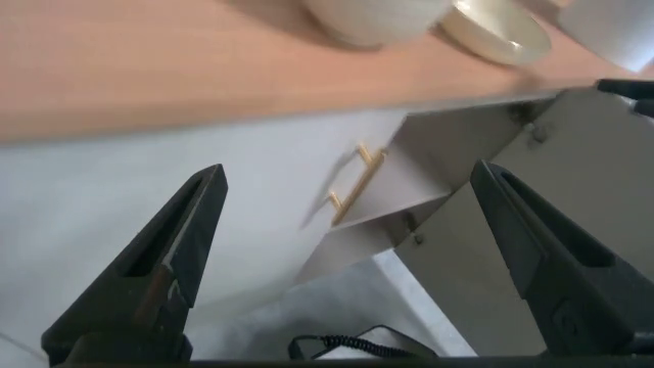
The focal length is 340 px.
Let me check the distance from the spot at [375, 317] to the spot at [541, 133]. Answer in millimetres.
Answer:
663
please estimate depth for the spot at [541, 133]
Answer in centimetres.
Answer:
60.8
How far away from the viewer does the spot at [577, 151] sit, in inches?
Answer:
22.6
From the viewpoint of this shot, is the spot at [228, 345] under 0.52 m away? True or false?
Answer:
False
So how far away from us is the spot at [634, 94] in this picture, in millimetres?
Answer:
358
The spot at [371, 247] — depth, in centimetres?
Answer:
97.2
